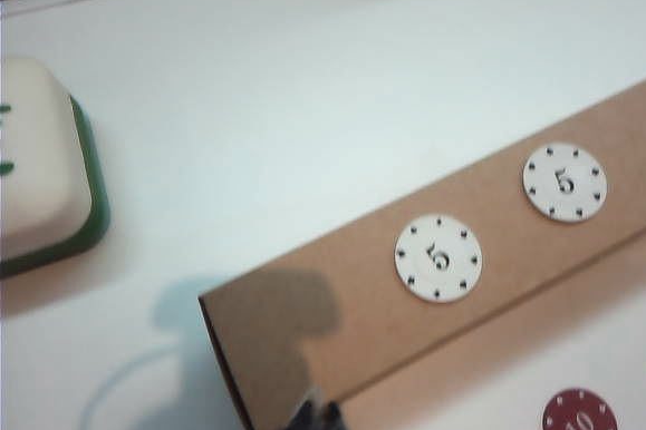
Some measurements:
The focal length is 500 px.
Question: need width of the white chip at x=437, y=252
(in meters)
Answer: ~0.038m

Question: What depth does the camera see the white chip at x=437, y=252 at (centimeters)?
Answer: ~22.3cm

